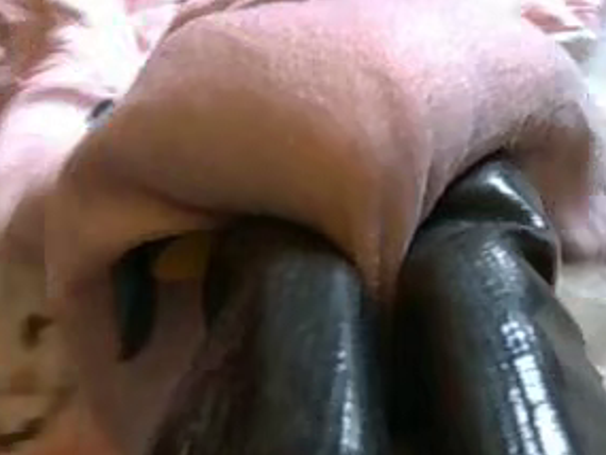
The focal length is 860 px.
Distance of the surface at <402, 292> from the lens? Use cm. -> 6.5
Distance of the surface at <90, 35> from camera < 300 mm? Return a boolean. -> False
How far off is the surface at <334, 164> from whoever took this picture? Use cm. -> 7.0
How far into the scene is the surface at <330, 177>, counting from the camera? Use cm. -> 7.0
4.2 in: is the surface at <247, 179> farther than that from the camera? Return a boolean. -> False
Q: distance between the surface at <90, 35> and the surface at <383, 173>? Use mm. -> 463
